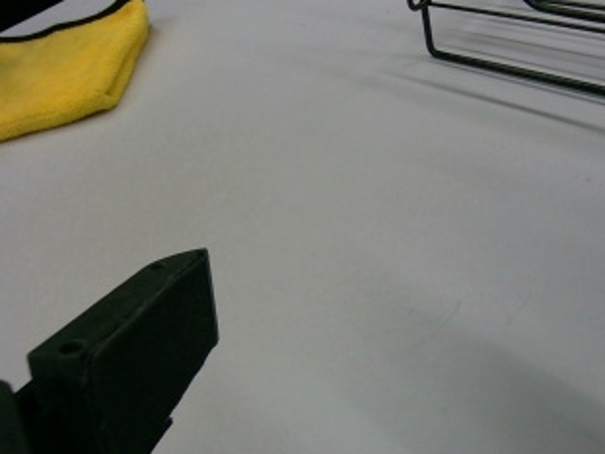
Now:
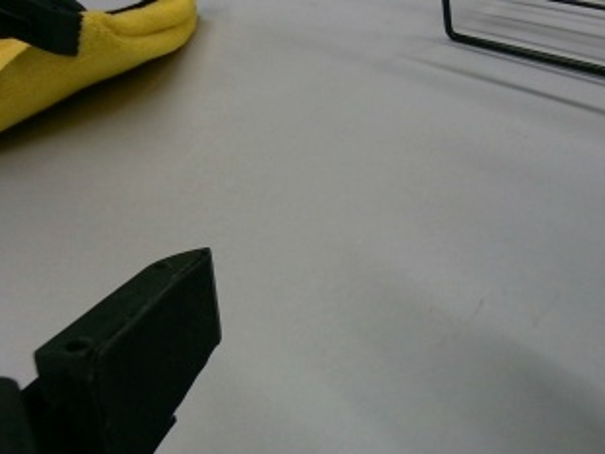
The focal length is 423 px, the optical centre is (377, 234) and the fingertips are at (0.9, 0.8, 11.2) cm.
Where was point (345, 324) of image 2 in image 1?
[331, 326]
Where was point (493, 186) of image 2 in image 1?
[472, 194]
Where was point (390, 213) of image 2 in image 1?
[372, 220]
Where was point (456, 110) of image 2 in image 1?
[437, 123]
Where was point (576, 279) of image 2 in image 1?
[550, 281]
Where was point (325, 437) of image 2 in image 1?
[315, 435]
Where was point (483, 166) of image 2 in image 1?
[463, 175]
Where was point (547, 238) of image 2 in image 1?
[522, 243]
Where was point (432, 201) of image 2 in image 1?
[414, 209]
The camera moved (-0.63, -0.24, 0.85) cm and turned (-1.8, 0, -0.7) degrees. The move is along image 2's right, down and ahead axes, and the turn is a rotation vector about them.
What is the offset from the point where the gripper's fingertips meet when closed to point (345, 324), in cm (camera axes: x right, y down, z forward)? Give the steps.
Same point in image 1: (331, 326)
Lens distortion: small
Without the rotation = (331, 326) rotated by (1.8, 0, 0.7) degrees = (330, 312)
Disparity in x = 330 - 345 = -15 px
Pixels from centre = 330 - 377 = -47 px
Depth = (focal length · move right - pixels from centre · move ahead) / disparity = (423 · (-0.63) - (-47) · 0.85) / (-15) = (-266.49 - (-39.95)) / (-15) = -226.54 / (-15) = 15.1 cm
Right of the camera = (x - centre x) · depth / focal length = (345 - 377) · 15.1 / 423 = -1.1 cm
Down from the camera = (y - centre y) · depth / focal length = (324 - 234) · 15.1 / 423 = 3.2 cm
From the fingertips = (right, down, depth) - fingertips = (-1.1, 3.2, 15.1) - (0.9, 0.8, 11.2) = (-2.0, 2.4, 3.9) cm
Between the fingers? no
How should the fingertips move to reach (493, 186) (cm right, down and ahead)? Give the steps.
Same point in image 1: (472, 194)
Lens distortion: small
Without the rotation = (472, 194) rotated by (1.8, 0, 0.7) degrees = (473, 182)
Disparity in x = 473 - 493 = -20 px
Pixels from centre = 473 - 377 = 96 px
Depth = (focal length · move right - pixels from centre · move ahead) / disparity = (423 · (-0.63) - 96 · 0.85) / (-20) = (-266.49 - 81.6) / (-20) = -348.09 / (-20) = 17.4 cm
Right of the camera = (x - centre x) · depth / focal length = (493 - 377) · 17.4 / 423 = 4.8 cm
Down from the camera = (y - centre y) · depth / focal length = (186 - 234) · 17.4 / 423 = -2.0 cm
From the fingertips = (right, down, depth) - fingertips = (4.8, -2.0, 17.4) - (0.9, 0.8, 11.2) = (3.9, -2.8, 6.2) cm
Between the fingers? no
